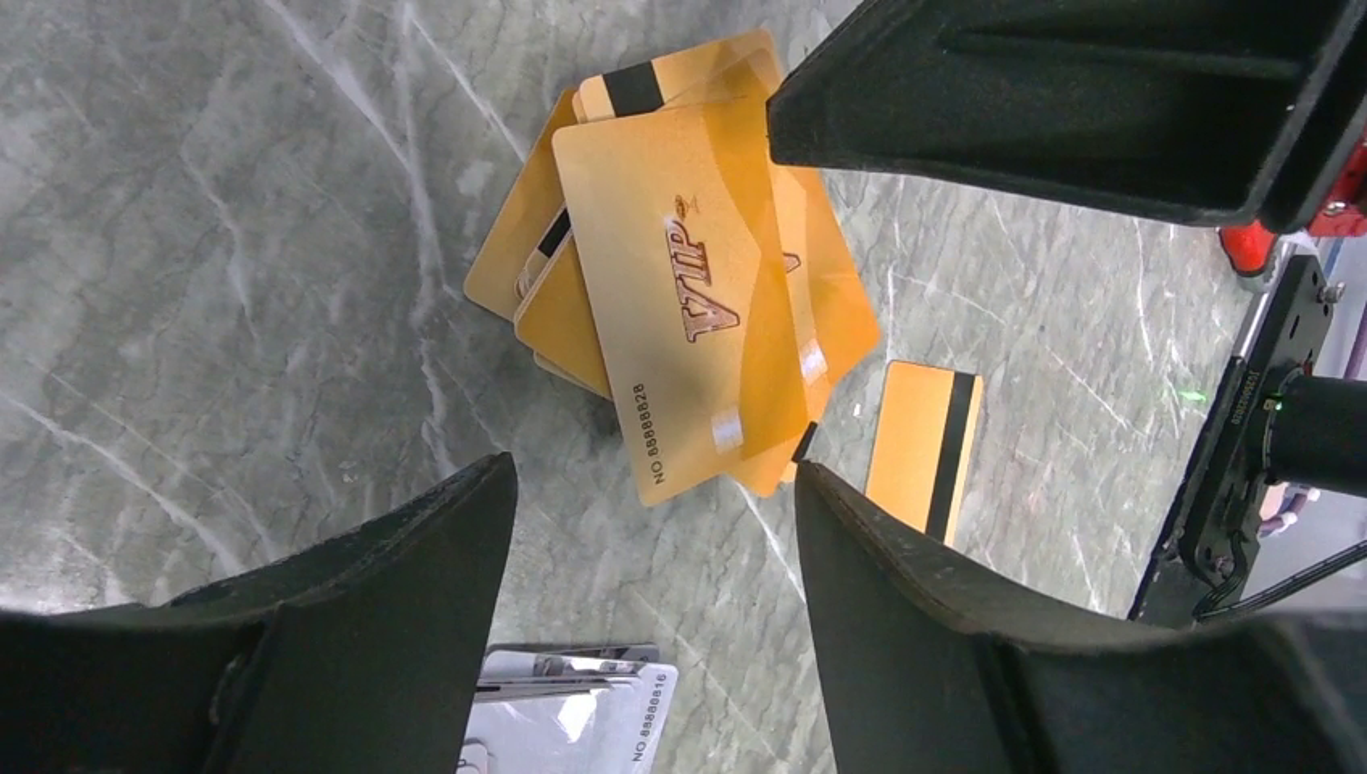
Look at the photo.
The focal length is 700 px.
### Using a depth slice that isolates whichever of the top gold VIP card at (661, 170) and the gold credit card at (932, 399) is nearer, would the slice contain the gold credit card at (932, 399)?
no

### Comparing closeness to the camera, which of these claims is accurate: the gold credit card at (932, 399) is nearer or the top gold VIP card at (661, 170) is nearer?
the top gold VIP card is nearer

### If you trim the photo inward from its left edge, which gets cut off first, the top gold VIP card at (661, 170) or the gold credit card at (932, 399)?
the top gold VIP card

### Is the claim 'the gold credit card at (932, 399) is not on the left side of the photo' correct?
yes

